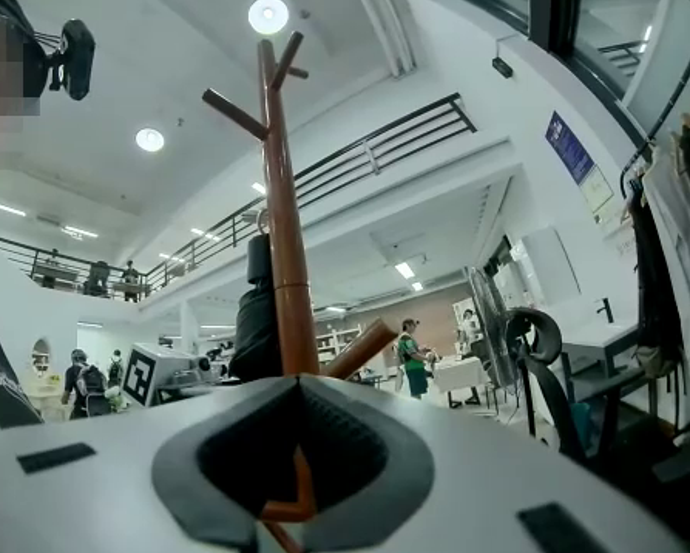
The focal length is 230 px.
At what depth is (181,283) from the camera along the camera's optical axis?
360.7 centimetres

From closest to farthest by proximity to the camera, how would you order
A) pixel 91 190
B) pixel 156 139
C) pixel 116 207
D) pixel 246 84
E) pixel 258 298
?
pixel 258 298 < pixel 156 139 < pixel 246 84 < pixel 91 190 < pixel 116 207

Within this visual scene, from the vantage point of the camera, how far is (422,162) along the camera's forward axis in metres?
2.282

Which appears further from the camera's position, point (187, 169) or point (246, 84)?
point (187, 169)

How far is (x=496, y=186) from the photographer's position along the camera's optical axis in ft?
8.554

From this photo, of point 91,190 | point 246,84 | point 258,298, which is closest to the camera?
point 258,298

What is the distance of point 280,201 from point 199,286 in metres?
4.019

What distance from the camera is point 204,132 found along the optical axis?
361.3 centimetres

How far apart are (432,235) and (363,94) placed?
2.520 meters

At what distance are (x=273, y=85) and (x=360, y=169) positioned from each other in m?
2.832

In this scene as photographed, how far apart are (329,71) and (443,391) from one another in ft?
18.111

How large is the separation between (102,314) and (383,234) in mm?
6264

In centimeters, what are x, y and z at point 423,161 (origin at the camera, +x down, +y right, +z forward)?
(-118.1, 85.3, 228.0)

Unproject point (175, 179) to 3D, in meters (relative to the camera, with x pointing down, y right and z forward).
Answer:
(-2.295, -3.941, 4.316)

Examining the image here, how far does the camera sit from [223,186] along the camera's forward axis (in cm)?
448.3

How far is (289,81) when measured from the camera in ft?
11.365

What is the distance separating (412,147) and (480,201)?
4.410 feet

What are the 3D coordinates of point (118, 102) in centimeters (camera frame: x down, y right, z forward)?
(-322.6, -401.2, 235.3)

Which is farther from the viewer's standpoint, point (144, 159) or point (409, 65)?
point (144, 159)

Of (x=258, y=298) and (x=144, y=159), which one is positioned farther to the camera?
(x=144, y=159)

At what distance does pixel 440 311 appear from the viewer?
588.7 centimetres

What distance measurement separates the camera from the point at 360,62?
3.079m

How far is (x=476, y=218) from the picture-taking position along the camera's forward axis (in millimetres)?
3606
